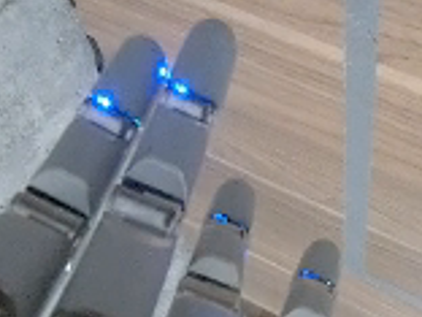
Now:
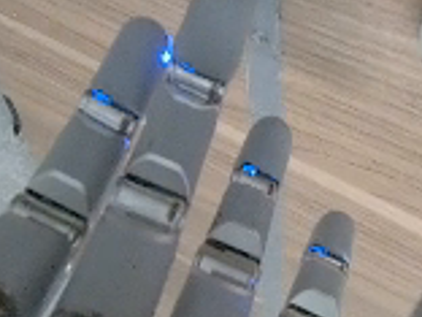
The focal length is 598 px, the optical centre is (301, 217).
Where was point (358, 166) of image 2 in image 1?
out of view
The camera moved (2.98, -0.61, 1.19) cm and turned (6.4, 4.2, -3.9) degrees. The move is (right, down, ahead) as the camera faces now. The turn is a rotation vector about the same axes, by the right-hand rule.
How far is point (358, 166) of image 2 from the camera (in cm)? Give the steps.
Same point in image 1: out of view, so can't triangulate
Depth by eye ≈ 28.9 cm
